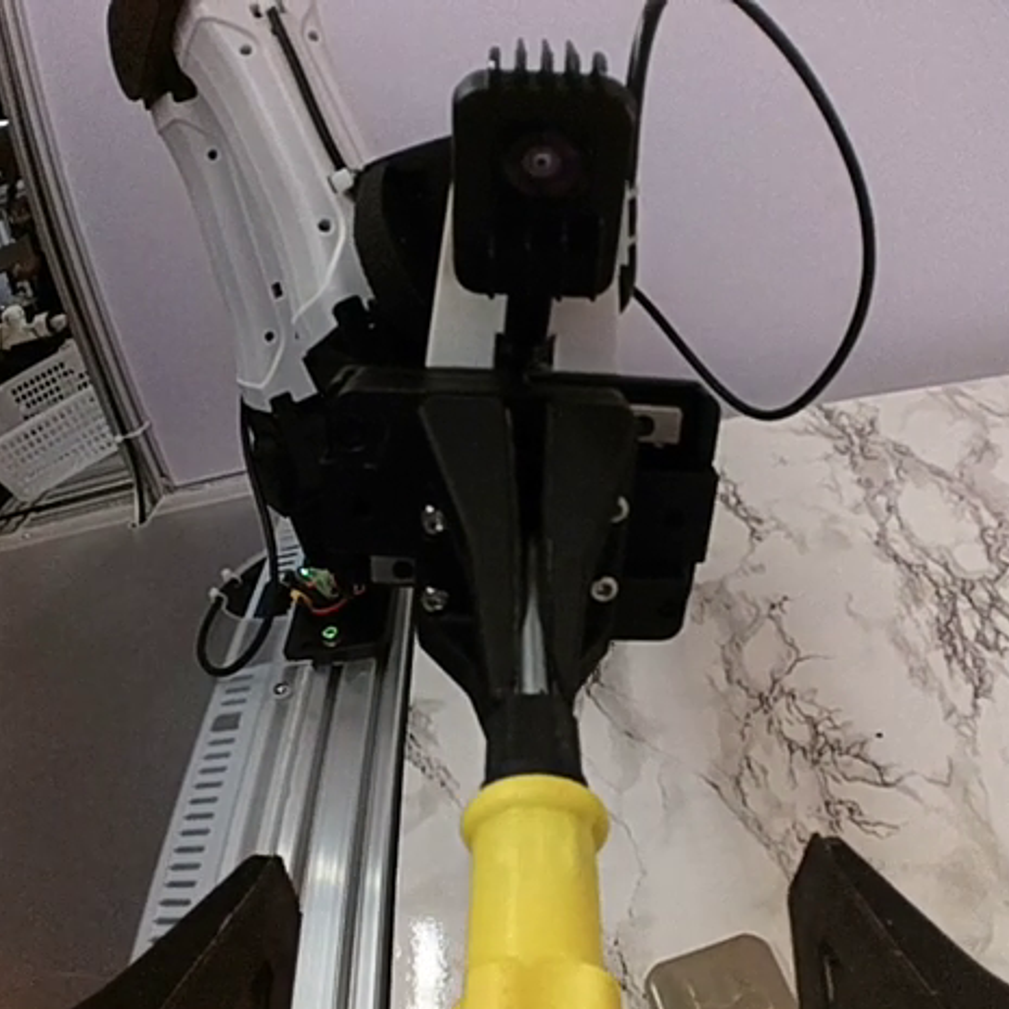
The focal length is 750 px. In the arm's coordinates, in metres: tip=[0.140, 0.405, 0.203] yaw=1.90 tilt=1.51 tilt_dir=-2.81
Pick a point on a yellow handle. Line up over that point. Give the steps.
Yellow handle: pixel (539, 986)
Spot straight below the gripper: (546, 890)
Gap right in the picture ≈ 0.002 m
Gap up in the picture ≈ -0.025 m
Picture right, in the arm's axes = (cos(yaw), sin(yaw)) = (cos(1.90), sin(1.90)) = (-0.323, 0.946)
Picture up, in the arm's axes = (-sin(yaw), cos(yaw)) = (-0.946, -0.323)
Move = gap right × picture right + gap up × picture up = 0.002 × (-0.323, 0.946) + (-0.025) × (-0.946, -0.323) = (0.023, 0.010) m
New position = tip + move = (0.140, 0.405) + (0.023, 0.010) = (0.163, 0.415) m
Distance to move = √(0.023² + 0.010²) = 0.025 m
Lined up before the move (within 0.02 m)? 0.025 ≥ 0.02, so no
